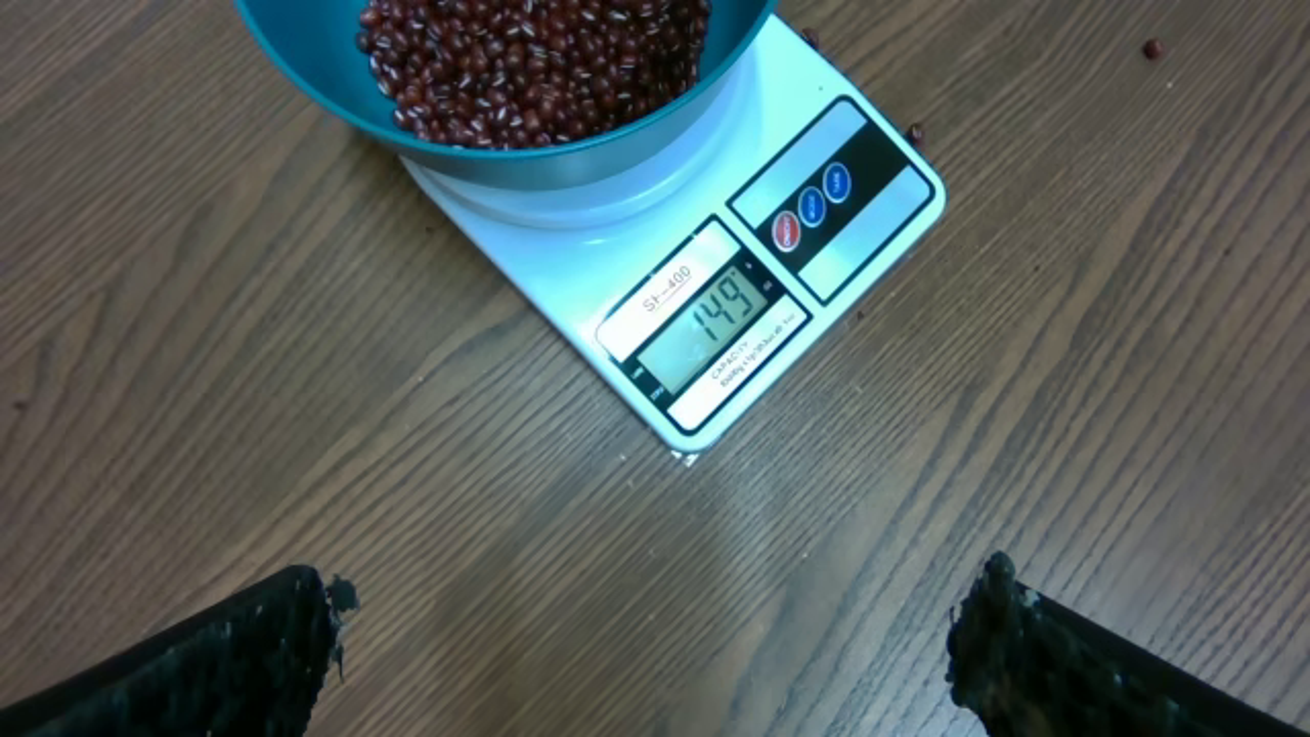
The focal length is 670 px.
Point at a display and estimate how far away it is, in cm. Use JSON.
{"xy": [717, 316], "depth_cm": 25.4}
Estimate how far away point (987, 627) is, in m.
0.094
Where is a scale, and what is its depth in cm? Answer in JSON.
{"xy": [692, 263], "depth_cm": 25.5}
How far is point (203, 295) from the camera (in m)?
0.274
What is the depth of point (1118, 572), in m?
0.257
